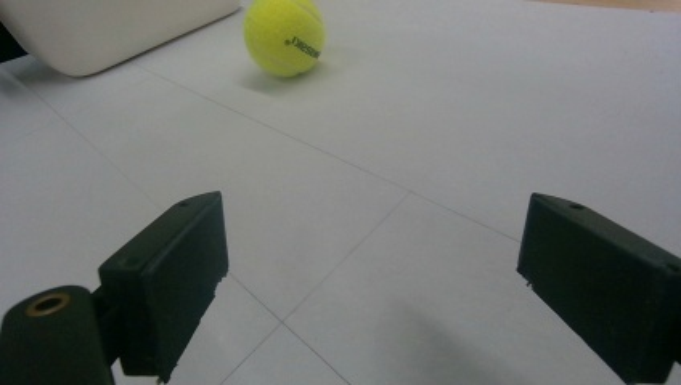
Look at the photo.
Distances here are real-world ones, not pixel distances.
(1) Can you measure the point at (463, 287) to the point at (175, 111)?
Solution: about 0.26 m
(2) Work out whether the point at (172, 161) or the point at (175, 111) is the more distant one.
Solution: the point at (175, 111)
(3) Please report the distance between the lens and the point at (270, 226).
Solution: about 0.18 m
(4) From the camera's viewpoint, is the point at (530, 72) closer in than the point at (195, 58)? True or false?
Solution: true
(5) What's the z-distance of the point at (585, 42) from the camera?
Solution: about 0.28 m
